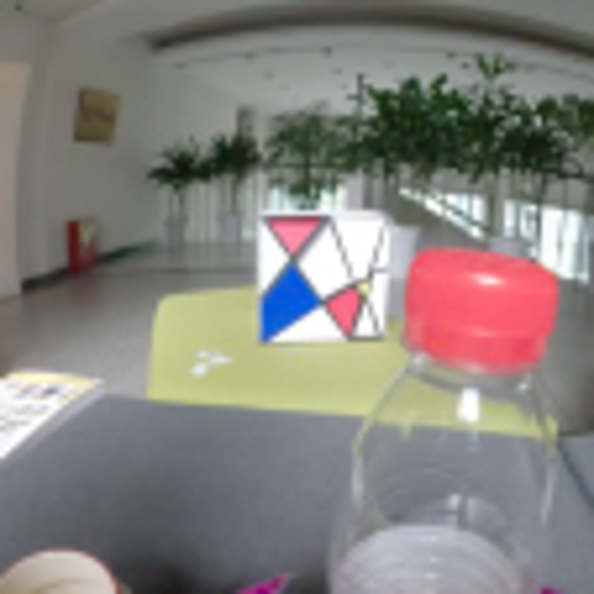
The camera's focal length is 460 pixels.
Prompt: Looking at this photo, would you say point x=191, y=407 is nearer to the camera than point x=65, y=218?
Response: Yes.

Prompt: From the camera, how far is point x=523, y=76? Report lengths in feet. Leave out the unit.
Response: 18.4

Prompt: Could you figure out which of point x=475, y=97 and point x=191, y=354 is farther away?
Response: point x=475, y=97

